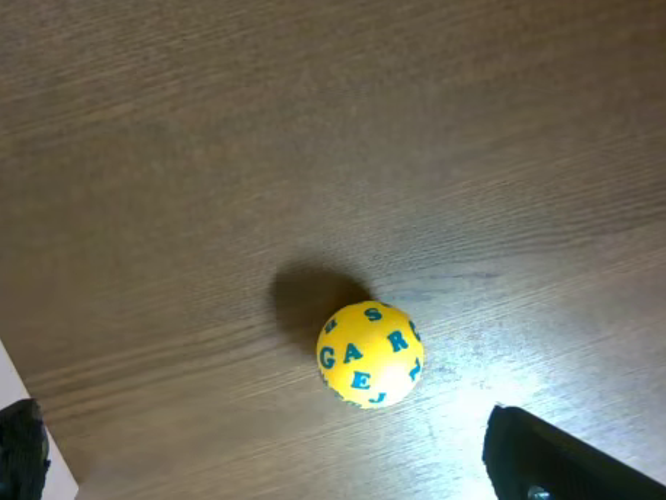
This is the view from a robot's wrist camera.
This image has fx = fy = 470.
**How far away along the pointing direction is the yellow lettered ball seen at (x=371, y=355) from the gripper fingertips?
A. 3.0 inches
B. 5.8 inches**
B

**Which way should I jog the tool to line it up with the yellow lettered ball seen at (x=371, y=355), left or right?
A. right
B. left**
A

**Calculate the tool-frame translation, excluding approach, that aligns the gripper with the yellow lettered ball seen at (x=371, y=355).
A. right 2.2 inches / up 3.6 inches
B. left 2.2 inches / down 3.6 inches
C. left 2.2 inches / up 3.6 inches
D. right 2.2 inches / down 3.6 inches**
D

